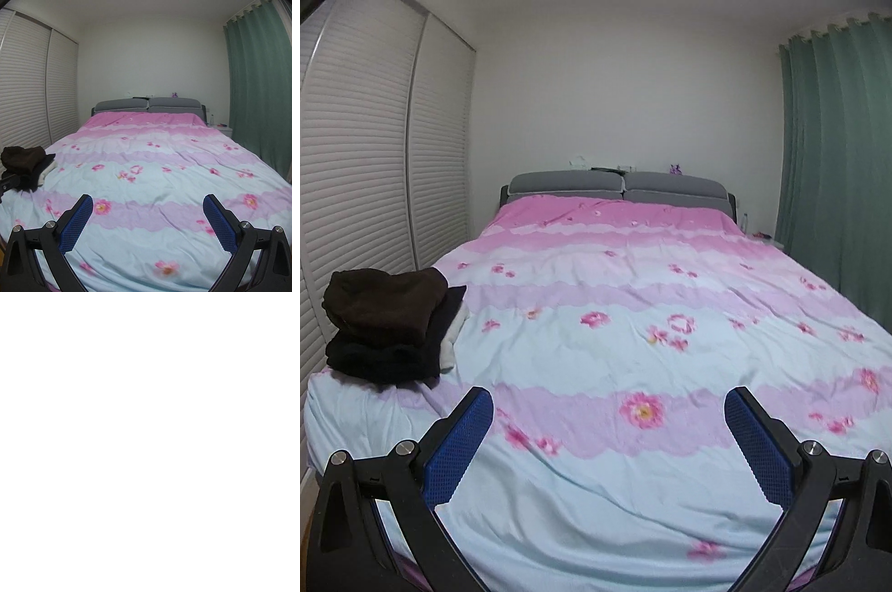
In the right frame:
how much behind the wide bed at (612, 328) is the grey padded headboard at (617, 184)
[m]
Answer:
1.48 m
Could you estimate how far the folded pants at (385, 319) is from the camera, in m?
Answer:
0.40 m
How far does the camera sit from point (472, 140), in m?
Answer:
2.11 m
Is point (431, 209) in front of point (655, 118), as seen from the camera? Reply YES or NO.
Answer:
YES
what is distance of point (542, 129) to the camera
[m]
Answer:
2.12 m
how far is it point (472, 140) to point (655, 118)
[m]
Answer:
1.64 m
In terms of distance to the camera, which is greater: point (796, 105) or point (685, 276)?
Answer:
Point (796, 105)
